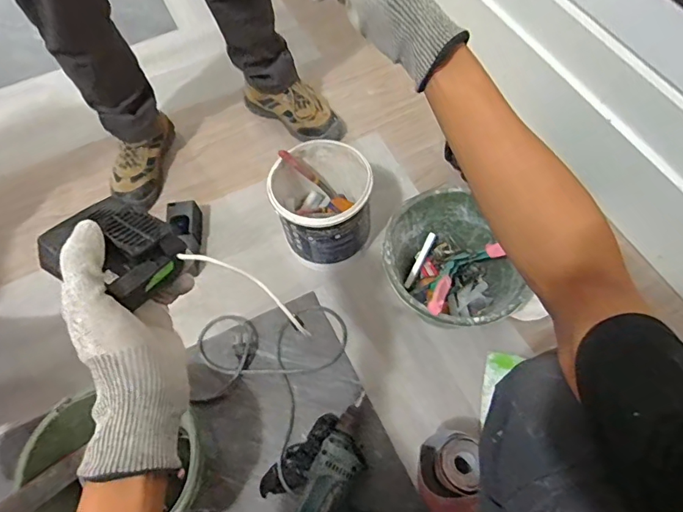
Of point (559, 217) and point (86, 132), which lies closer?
point (559, 217)

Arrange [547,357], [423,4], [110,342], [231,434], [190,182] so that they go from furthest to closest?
1. [190,182]
2. [231,434]
3. [547,357]
4. [423,4]
5. [110,342]

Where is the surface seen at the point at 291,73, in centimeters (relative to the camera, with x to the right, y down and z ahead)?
(-11.5, -41.6, 106.9)

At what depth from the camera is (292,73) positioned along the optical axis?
1.070 m

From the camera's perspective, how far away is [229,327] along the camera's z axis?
0.909 m

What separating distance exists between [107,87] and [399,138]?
635mm

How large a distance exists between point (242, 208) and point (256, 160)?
0.611 ft

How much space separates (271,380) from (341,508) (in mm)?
252

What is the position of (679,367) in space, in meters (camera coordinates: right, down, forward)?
(0.233, 0.077, 0.315)

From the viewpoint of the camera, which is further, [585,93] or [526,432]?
[585,93]

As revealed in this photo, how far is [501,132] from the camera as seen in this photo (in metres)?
0.407

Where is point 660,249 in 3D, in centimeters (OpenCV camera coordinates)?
(61.4, -1.2, 88.0)

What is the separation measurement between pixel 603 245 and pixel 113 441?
0.416 m

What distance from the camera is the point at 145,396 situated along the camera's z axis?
0.314 m

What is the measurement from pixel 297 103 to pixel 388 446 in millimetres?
769

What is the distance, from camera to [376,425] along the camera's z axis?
82.2cm

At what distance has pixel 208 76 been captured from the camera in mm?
1283

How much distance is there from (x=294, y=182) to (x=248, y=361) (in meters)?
0.381

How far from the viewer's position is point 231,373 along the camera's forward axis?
873 mm

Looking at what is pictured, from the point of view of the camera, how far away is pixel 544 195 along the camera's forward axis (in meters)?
0.410

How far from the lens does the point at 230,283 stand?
97.1 cm

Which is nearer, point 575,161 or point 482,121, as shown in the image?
point 482,121

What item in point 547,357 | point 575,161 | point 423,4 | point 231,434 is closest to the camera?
point 423,4
